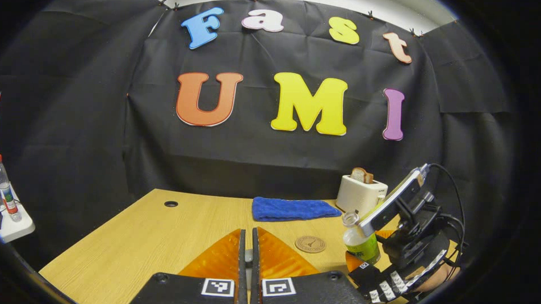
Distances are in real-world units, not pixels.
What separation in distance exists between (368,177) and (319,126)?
1.013 feet

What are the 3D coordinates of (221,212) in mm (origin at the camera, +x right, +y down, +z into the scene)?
(-165, 237, 574)

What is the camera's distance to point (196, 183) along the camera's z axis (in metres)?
0.718

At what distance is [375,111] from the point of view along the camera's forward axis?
2.435 feet

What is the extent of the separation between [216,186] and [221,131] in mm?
266

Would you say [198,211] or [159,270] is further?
[198,211]

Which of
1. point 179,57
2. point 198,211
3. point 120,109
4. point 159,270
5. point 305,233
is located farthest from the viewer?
point 179,57

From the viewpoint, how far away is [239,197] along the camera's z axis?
0.738 meters

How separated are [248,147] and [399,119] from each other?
756 millimetres

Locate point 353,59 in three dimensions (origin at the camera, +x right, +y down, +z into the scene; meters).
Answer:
(0.449, -0.539, 0.760)

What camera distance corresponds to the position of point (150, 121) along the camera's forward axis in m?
0.680

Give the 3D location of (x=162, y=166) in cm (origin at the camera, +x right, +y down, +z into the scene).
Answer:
(-48.1, 7.2, 70.3)

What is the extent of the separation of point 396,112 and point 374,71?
0.884 feet

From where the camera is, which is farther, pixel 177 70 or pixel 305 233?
pixel 177 70

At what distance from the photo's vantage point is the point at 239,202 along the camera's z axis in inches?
27.18

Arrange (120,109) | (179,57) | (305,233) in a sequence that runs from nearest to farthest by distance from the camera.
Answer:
(305,233), (120,109), (179,57)

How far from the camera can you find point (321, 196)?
76.2 cm

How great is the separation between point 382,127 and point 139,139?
1159mm

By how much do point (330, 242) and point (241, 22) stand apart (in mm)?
1165

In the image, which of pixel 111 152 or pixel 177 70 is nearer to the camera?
pixel 111 152

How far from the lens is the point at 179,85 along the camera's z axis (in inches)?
28.04

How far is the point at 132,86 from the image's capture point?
0.651 m

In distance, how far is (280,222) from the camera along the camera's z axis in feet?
1.809
